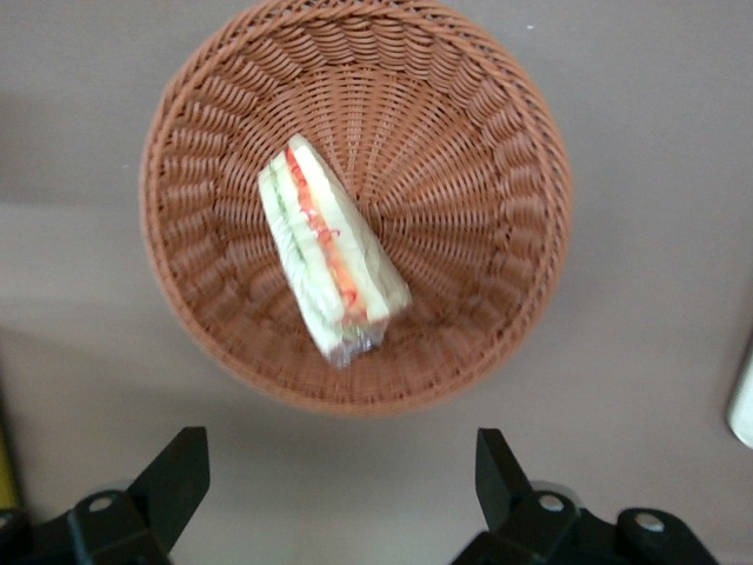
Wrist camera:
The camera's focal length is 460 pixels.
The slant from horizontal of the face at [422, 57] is 61 deg.
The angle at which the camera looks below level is 72 deg.
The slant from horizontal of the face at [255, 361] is 54 deg.
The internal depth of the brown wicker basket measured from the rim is 44 millimetres.
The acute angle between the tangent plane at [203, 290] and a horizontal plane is 56 deg.
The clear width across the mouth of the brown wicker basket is 278 millimetres.
